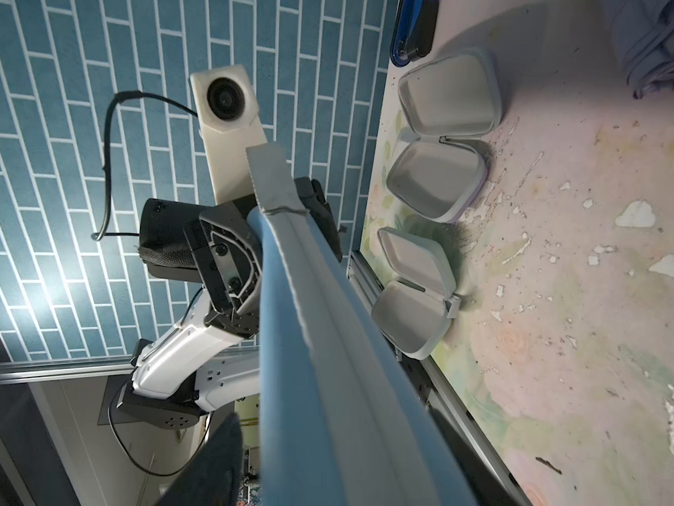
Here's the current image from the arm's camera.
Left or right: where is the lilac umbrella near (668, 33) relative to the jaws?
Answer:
The answer is right.
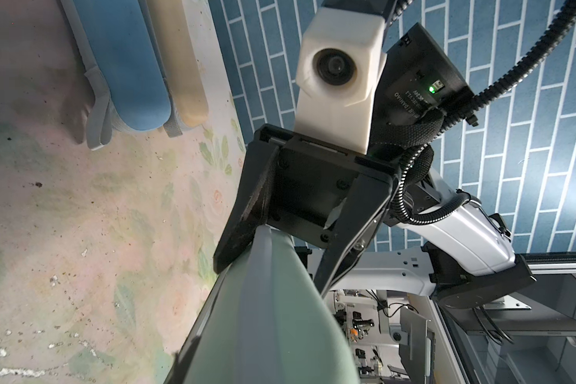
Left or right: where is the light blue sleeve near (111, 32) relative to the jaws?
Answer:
The answer is left.
